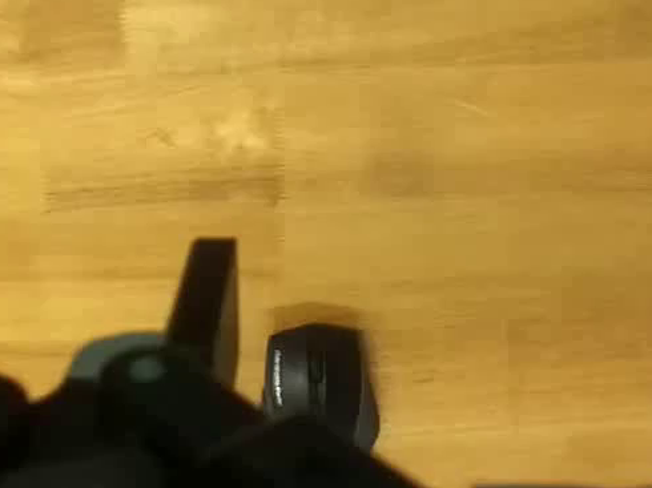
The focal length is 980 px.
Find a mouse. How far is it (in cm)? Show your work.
Position in the image: (314, 354)
Endpoints: (265, 379), (373, 389)
Apparent size = sqrt((373 - 265)**2 + (389 - 379)**2) = 108 px
True size ~ 6.1 cm
Depth = focal length * true size / apparent size = 980 * 6.1 / 108 = 55.4 cm
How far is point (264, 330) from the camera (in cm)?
57.4
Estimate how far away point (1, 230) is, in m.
0.55
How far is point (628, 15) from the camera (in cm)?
52.5
